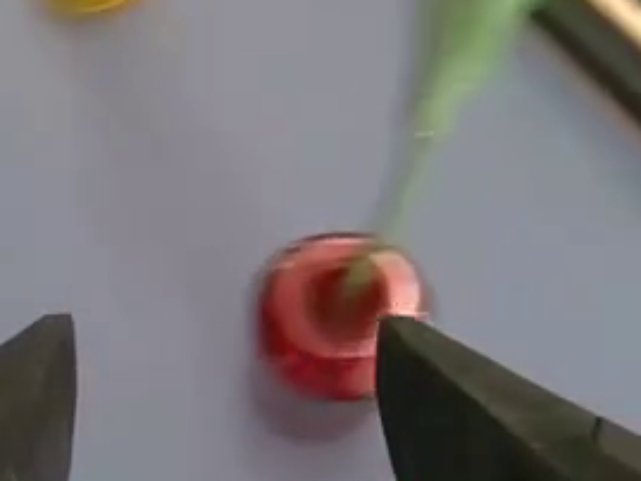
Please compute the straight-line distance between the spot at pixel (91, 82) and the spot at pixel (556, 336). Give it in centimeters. 24.7 centimeters
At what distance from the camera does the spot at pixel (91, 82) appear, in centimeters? 38.0 centimeters
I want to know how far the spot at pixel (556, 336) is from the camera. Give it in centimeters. 35.7 centimeters
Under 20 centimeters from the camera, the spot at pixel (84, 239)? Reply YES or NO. NO
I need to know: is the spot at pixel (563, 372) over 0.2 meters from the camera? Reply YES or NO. YES
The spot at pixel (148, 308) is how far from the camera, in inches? 13.6 inches
